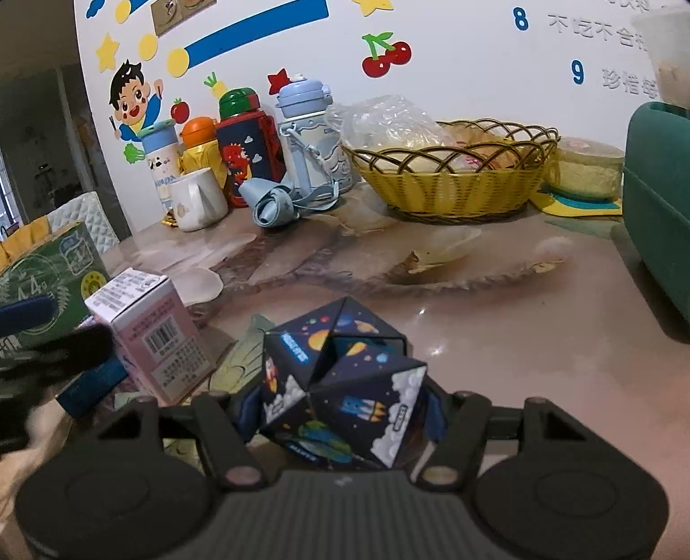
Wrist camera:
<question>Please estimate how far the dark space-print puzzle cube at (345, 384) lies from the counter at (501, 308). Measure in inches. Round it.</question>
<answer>6</answer>
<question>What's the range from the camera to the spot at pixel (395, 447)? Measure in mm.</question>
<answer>98</answer>
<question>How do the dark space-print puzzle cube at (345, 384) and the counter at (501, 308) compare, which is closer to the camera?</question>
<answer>dark space-print puzzle cube</answer>
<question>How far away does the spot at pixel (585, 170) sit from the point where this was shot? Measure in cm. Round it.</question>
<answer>29</answer>
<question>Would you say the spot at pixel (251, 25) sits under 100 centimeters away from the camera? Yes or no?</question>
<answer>Yes</answer>
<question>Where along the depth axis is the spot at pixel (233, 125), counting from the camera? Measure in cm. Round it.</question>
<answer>47</answer>
